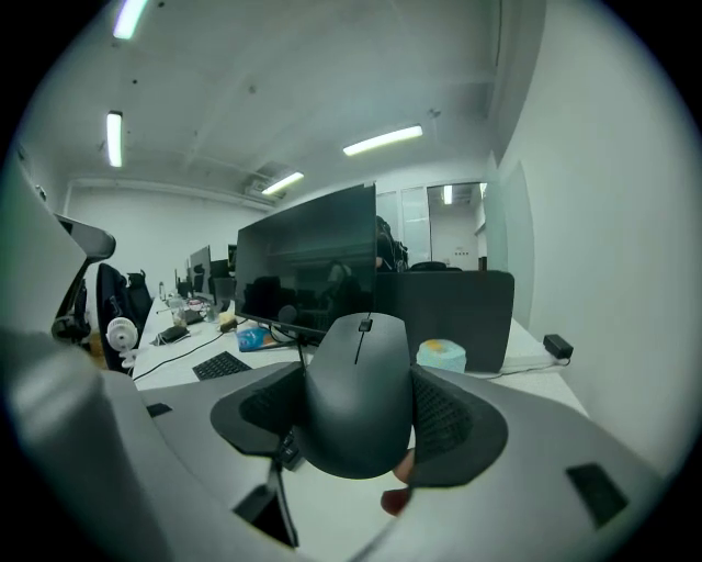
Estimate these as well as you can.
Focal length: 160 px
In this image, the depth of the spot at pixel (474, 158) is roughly 228 centimetres.
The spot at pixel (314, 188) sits 416 centimetres from the camera.
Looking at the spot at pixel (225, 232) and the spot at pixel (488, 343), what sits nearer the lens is the spot at pixel (488, 343).
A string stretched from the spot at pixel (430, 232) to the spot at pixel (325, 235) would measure 302 centimetres.
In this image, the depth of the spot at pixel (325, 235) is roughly 41 centimetres.
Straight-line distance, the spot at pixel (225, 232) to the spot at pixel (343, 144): 418 centimetres.
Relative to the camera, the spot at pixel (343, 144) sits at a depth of 332 centimetres.
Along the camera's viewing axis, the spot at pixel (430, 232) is 289 centimetres out.
